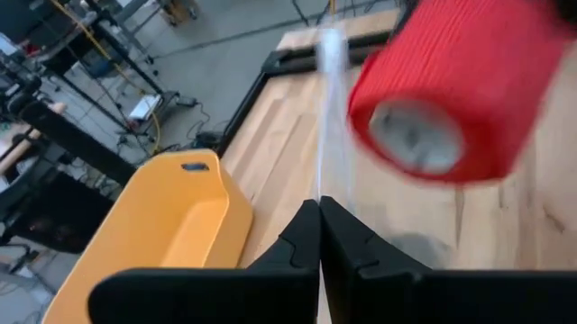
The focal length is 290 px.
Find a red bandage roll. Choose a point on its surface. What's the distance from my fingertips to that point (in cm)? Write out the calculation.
Where the fingertips would meet: at (317, 216), depth ~ 11.0 cm
Red bandage roll: at (449, 89), depth ~ 7.6 cm
Forward = object depth - fingertip depth = 7.6 - 11.0 = -3.4 cm
Right of the fingertips ~ 3.1 cm
Down from the fingertips ~ -3.9 cm
Total distance = sqrt(forward**2 + right**2 + down**2) = sqrt((-3.4)**2 + 3.1**2 + (-3.9)**2) = 6.0 cm
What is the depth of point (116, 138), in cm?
300.1
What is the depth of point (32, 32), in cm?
208.7
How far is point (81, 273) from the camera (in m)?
0.39
